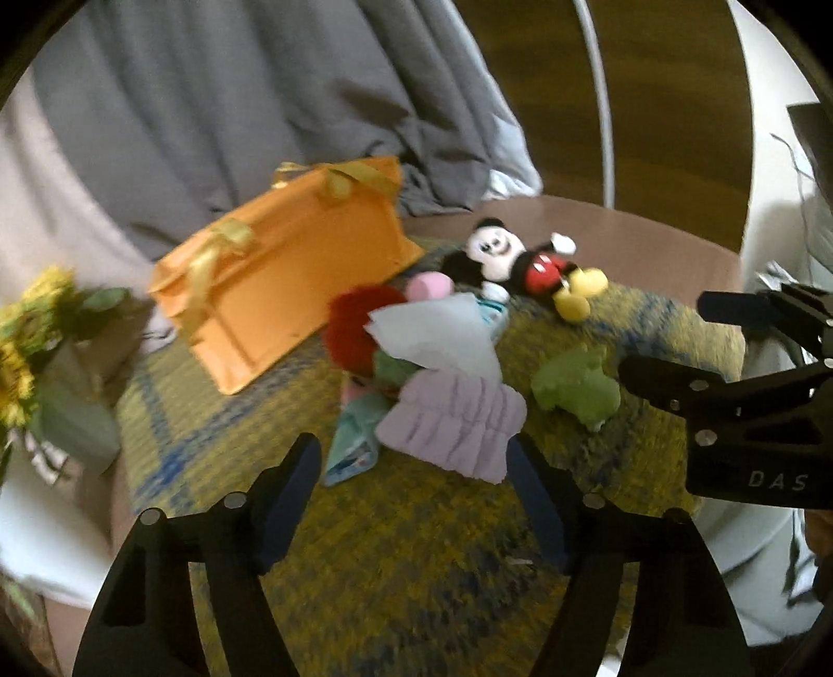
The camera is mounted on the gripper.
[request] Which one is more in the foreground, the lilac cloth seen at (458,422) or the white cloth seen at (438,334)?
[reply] lilac cloth
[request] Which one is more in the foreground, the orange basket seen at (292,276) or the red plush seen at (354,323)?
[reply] red plush
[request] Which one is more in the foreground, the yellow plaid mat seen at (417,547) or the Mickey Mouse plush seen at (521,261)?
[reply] yellow plaid mat
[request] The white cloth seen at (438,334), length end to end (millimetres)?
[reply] 89
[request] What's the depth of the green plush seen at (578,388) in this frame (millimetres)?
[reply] 174
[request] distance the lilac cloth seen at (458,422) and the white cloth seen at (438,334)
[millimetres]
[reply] 61
